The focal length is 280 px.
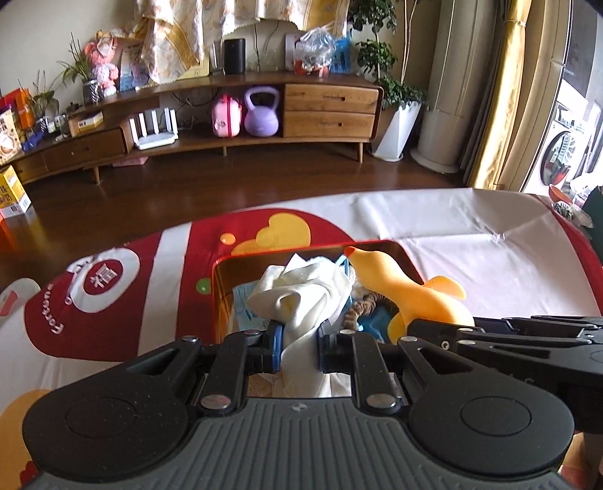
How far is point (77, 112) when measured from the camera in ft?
3.35

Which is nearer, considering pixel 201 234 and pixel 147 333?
pixel 147 333

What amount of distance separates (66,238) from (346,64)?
180.8 cm

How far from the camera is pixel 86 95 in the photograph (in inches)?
41.14

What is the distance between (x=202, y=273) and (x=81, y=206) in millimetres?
1428

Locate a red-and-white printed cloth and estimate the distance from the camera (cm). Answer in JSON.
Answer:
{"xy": [113, 294], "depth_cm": 27.6}

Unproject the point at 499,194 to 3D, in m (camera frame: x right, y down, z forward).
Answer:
(0.398, -0.112, 0.447)

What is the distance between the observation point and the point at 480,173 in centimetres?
137.8

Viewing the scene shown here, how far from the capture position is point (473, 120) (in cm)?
134.0

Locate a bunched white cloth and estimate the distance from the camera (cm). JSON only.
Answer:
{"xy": [302, 298], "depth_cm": 13.2}

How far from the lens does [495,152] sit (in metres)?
1.28

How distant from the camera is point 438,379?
0.06 m

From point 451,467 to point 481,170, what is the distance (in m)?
1.77

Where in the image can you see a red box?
(222, 287)

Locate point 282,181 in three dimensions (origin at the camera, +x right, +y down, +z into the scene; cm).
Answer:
(-8.0, -34.9, 140.3)

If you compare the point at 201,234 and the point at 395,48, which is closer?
the point at 201,234

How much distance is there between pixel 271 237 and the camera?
362 mm

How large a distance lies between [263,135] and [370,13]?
0.92m

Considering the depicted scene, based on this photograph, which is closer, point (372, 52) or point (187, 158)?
point (372, 52)

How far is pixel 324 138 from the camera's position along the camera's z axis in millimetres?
1443
